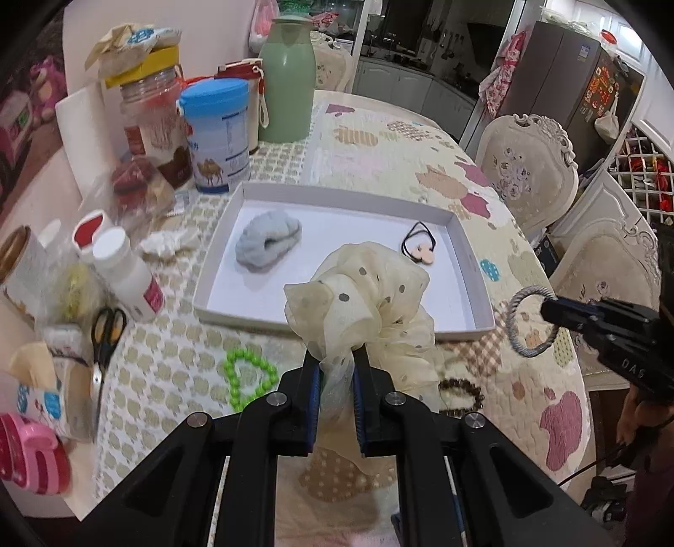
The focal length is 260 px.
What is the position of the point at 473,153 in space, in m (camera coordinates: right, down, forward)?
(1.171, -1.111, 1.799)

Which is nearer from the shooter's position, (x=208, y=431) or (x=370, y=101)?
(x=208, y=431)

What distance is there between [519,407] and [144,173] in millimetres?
598

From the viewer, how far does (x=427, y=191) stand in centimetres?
45.8

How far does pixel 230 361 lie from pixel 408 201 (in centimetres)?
32.4

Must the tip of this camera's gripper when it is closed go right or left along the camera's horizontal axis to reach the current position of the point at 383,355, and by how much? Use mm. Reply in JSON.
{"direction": "right", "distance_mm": 24}

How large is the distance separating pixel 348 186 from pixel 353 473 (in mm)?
412

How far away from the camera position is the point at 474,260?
32.8 centimetres

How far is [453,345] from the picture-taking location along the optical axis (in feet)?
0.930

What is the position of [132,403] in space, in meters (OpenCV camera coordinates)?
(-0.210, 0.124, 0.181)

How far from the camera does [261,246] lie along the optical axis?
27.1 cm

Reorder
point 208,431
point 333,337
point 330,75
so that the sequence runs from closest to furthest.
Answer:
point 208,431, point 333,337, point 330,75

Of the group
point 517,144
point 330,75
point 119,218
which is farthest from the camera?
point 330,75

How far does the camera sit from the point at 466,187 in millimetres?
507

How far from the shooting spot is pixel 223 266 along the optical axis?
29.3 centimetres

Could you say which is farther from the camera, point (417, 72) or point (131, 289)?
point (417, 72)

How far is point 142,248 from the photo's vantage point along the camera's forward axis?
0.261 meters

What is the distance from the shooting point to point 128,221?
0.886 ft

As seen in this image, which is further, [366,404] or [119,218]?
[119,218]

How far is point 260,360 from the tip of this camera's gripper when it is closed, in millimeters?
138

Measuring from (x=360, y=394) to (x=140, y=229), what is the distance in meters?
0.373

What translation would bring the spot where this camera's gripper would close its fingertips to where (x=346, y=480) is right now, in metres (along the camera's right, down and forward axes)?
(0.009, 0.148, 0.058)

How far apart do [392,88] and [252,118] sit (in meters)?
3.152

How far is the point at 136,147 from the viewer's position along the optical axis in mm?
273

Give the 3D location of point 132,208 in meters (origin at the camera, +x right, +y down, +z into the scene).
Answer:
(-0.290, -0.106, 0.272)

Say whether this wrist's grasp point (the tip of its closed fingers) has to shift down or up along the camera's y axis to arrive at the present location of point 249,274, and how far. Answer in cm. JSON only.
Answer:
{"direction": "up", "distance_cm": 4.4}

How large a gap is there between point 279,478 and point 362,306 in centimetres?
18.8
